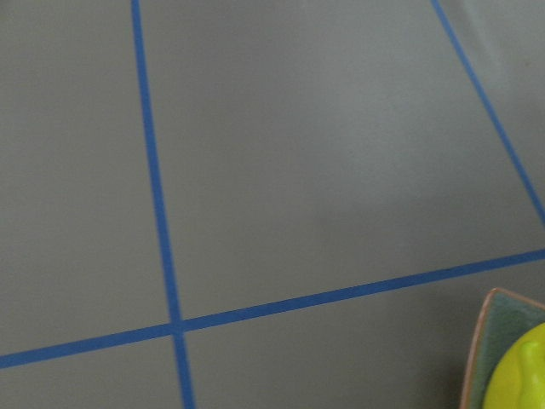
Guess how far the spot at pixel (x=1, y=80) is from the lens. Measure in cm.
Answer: 43.0 cm.
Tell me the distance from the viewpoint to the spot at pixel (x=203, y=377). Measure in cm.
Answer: Roughly 33.6 cm.
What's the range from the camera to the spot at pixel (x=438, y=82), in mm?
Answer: Around 462 mm.
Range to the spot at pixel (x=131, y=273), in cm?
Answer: Its depth is about 36.4 cm.
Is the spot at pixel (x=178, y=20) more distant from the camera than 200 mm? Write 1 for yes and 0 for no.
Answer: 1
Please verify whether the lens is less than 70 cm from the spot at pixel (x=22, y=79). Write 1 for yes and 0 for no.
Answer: 1
